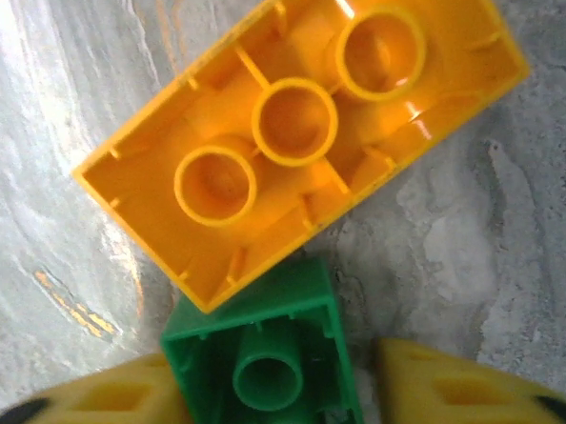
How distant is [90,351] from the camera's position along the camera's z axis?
9.3cm

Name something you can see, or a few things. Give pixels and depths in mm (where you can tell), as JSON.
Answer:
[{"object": "upturned green brick", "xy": [267, 359]}, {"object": "orange brick", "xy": [300, 140], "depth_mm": 68}]

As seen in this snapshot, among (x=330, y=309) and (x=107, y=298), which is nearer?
(x=330, y=309)

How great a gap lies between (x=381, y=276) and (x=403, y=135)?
0.036 metres

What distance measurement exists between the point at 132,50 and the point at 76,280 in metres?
0.054

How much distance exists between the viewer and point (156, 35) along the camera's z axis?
74 mm

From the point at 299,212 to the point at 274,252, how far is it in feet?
0.036

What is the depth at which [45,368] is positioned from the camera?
94mm

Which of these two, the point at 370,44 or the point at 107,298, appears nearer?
the point at 370,44

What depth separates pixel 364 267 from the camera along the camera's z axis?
0.285 ft

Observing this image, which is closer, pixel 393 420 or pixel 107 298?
pixel 393 420

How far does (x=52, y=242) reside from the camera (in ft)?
0.279

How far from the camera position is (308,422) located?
71 mm

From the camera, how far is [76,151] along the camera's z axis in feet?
0.261

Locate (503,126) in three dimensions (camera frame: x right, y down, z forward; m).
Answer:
(0.047, -0.018, 0.079)

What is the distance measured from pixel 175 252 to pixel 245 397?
1.17 inches

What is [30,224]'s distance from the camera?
84mm

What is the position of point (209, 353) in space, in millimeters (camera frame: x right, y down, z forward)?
(-17, 32, 83)
